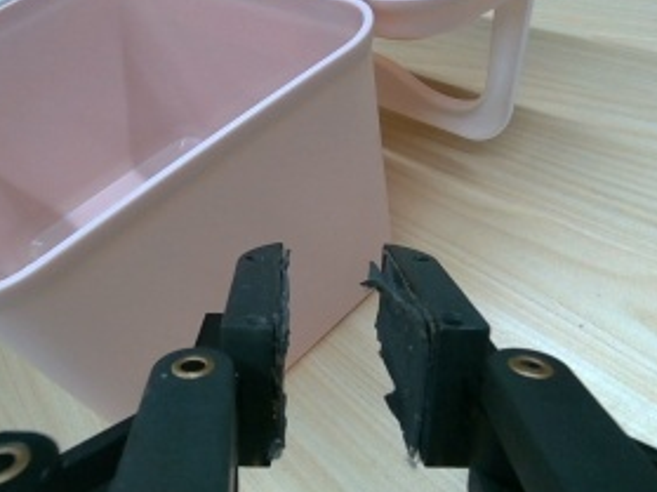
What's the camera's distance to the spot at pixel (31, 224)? 31.4 centimetres
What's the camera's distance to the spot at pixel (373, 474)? 19.5 centimetres
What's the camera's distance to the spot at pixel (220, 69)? 29.1 centimetres
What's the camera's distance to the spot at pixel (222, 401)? 6.2 centimetres
